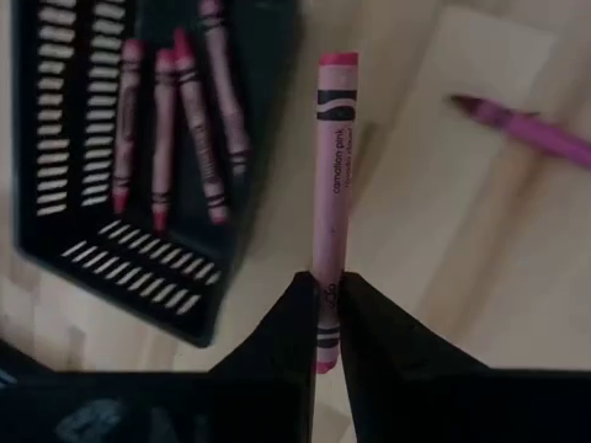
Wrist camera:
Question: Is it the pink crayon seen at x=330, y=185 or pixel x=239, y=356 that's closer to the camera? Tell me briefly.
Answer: Going with pixel x=239, y=356.

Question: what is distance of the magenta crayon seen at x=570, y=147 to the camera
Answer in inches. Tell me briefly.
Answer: Roughly 5.8 in.

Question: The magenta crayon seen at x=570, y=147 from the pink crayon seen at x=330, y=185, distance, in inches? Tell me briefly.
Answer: Close to 4.3 in.

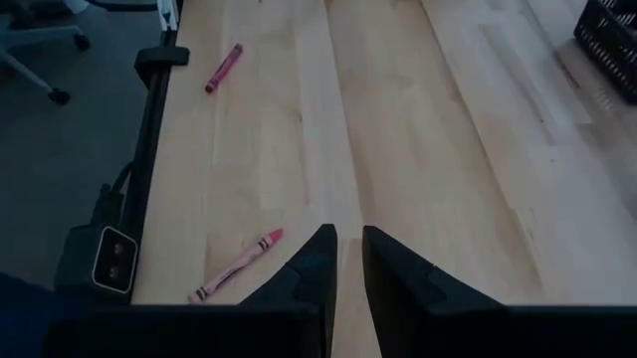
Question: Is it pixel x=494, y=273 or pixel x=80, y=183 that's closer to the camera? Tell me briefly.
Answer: Going with pixel x=494, y=273.

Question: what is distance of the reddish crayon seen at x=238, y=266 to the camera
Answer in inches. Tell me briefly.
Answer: Roughly 10.6 in.

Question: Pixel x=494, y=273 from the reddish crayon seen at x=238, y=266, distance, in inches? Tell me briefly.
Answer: Close to 8.5 in.

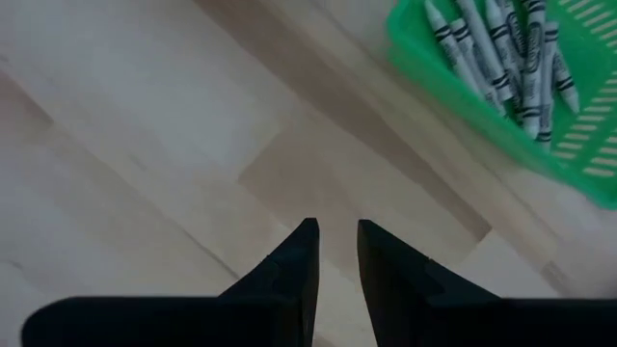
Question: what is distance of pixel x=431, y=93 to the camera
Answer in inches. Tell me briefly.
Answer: Roughly 7.8 in.

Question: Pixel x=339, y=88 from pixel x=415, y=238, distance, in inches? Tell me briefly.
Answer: Close to 4.4 in.

